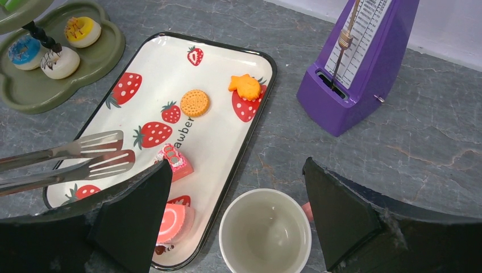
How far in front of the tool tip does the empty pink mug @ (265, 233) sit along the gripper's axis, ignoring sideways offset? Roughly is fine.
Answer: 1 centimetre
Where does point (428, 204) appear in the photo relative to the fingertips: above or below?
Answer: Below
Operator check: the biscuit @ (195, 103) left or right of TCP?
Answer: Left
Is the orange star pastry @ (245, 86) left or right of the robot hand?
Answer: Right
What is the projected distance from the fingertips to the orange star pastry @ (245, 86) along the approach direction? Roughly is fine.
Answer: 22 centimetres
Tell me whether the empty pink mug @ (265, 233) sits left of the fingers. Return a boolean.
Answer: False
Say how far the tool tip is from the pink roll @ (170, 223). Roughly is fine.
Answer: 19 centimetres
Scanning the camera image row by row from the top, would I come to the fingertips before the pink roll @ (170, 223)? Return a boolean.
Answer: True
